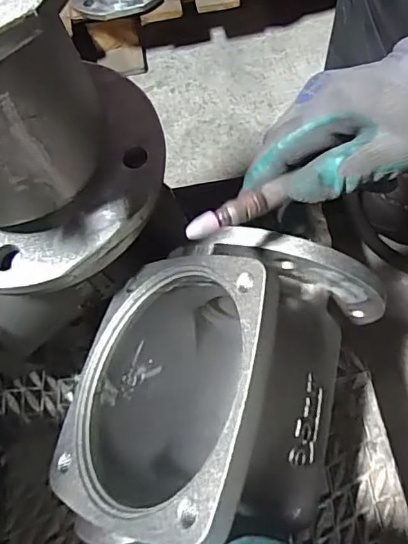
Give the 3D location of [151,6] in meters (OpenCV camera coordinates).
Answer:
(-0.087, -0.425, 0.752)

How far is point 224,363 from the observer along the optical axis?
482 millimetres

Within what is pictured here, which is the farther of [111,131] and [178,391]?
[178,391]

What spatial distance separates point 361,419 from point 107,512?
10.09 inches

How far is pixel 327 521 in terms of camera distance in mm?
478

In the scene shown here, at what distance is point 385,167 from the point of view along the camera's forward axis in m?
0.293

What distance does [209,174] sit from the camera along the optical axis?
32.34 inches

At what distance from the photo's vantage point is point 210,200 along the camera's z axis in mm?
583

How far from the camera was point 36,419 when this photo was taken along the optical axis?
53.3cm

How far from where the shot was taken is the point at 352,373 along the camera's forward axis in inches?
19.87

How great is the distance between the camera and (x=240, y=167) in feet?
2.700

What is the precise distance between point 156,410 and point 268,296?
0.168m

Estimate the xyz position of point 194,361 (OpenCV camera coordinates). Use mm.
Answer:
(-6, 66, 458)

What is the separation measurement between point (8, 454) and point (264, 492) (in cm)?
28.8

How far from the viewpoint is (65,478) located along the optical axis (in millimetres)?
365

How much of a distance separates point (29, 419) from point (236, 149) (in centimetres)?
49.0

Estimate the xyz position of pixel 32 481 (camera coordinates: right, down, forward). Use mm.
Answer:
(-145, 169, 524)

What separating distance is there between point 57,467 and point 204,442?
0.128 m

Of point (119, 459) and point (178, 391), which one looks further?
point (178, 391)

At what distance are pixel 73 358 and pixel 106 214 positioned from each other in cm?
24.0
